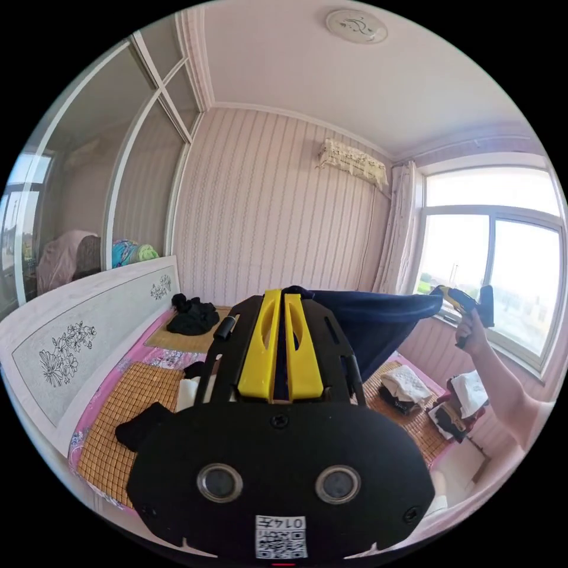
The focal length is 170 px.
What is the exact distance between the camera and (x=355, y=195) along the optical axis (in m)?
2.150

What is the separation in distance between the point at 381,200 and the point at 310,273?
175.7 centimetres

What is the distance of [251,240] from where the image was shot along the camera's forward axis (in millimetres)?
2066

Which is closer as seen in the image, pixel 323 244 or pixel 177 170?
pixel 177 170

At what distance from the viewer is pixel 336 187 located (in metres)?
2.053

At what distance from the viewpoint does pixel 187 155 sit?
1.446 m

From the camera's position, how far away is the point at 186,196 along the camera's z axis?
5.438 feet

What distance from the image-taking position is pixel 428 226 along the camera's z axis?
6.596 feet

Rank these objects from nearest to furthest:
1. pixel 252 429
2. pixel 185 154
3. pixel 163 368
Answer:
1. pixel 252 429
2. pixel 163 368
3. pixel 185 154

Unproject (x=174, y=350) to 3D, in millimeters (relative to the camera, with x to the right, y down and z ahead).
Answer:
(-971, 523, 1201)

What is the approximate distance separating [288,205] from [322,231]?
23.48 inches

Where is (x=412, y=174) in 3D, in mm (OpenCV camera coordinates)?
(1866, -1704, 1668)

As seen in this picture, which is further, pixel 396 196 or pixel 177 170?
pixel 396 196

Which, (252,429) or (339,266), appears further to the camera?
(339,266)

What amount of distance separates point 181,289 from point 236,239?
1011mm

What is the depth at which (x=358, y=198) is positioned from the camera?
2.176m

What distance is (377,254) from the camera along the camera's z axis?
260.3 cm

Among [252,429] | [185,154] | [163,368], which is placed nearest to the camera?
[252,429]

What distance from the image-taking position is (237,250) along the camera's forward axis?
81.34 inches

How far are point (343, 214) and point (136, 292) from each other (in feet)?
8.706

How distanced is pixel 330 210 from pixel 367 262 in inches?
43.27

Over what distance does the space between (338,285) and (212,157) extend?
2573 mm

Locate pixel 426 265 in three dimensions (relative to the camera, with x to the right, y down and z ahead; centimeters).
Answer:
(233.1, -41.2, 216.2)
